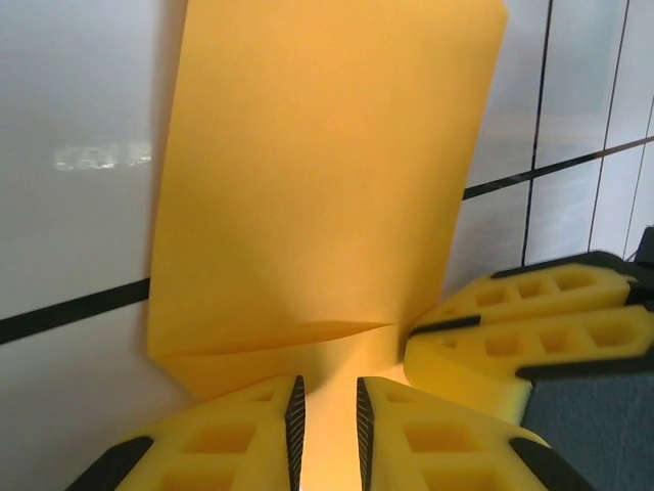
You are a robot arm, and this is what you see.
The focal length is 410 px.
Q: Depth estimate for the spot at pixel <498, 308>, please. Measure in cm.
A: 12 cm
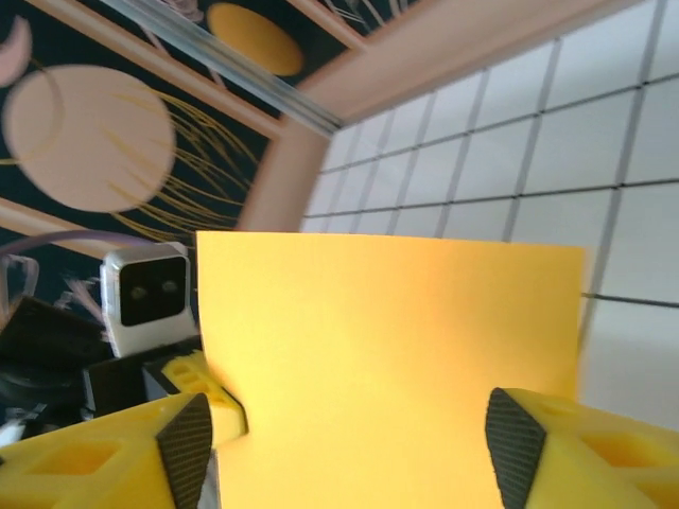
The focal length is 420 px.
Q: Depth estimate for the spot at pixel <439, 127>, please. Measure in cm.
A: 60 cm
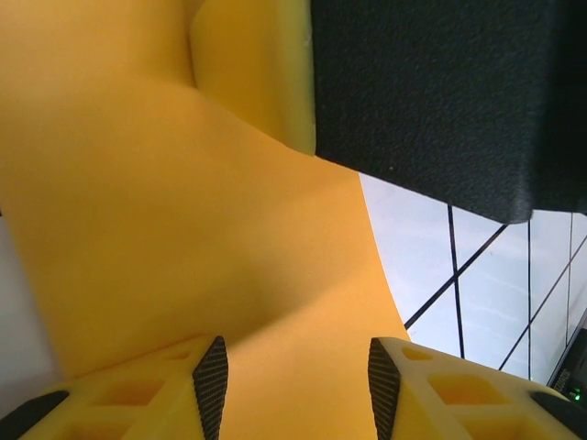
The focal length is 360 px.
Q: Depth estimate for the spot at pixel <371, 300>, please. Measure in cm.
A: 14 cm
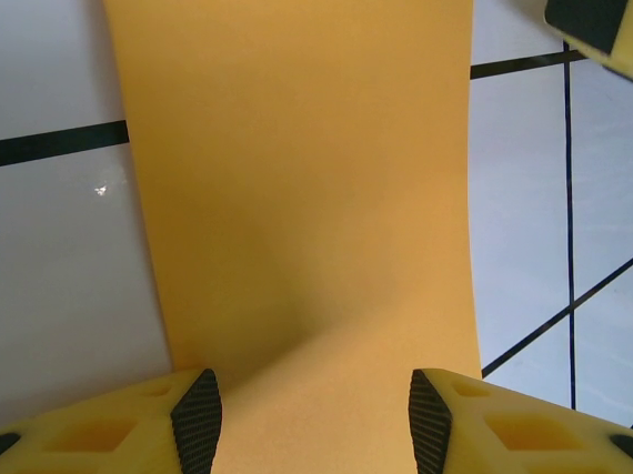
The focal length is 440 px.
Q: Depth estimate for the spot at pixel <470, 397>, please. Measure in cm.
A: 8 cm
